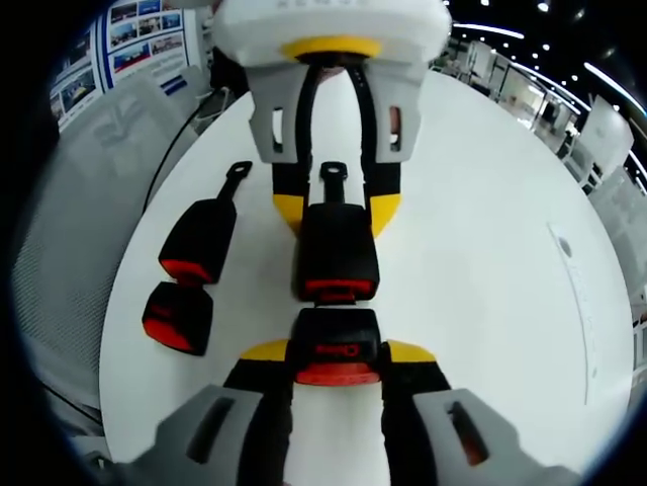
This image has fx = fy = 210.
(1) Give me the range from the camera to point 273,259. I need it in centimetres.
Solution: about 16.3 cm
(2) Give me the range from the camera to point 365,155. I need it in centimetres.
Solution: about 11.6 cm
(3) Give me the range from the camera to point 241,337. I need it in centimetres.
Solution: about 12.9 cm
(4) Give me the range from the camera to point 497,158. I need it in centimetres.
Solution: about 29.3 cm
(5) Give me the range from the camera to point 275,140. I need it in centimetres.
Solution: about 10.8 cm
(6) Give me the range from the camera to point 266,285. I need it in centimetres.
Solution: about 15.1 cm
